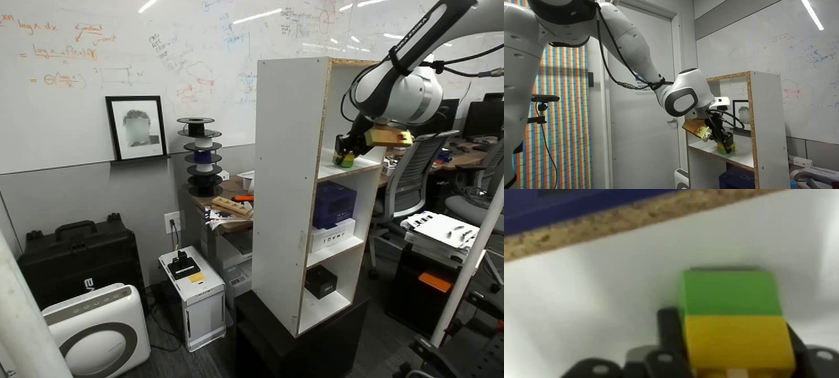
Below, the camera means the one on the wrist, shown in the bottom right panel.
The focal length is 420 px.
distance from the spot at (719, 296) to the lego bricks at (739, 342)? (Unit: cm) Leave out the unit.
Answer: 1.9
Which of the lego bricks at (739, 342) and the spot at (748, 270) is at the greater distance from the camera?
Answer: spot at (748, 270)
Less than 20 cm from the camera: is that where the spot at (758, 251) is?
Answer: Yep.
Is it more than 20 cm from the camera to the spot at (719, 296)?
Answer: Nope.
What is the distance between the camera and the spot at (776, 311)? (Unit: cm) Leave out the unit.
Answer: 14.3
